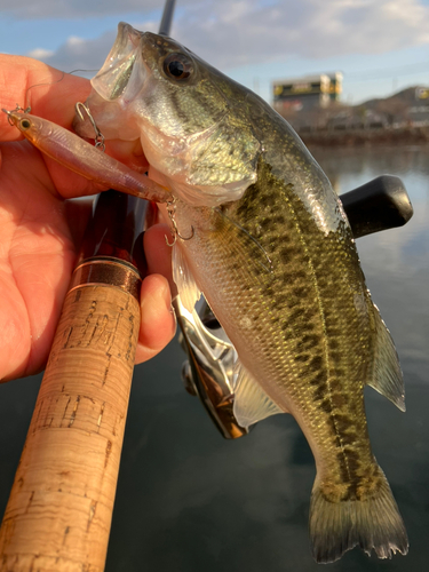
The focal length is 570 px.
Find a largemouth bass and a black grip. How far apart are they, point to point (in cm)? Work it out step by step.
Largemouth bass: at (265, 271), depth ≈ 20.5 cm
Black grip: at (378, 206), depth ≈ 22.3 cm
Offset in the image plane ≈ 5.2 cm
Depth offset = 22.3 − 20.5 = 1.8 cm
Total distance = √(offset in the image plane² + depth offset²) = √(5.2² + 1.8²) = 5.5 cm
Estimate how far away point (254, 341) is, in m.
0.212
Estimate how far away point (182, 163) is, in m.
0.198
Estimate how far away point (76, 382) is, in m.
0.172
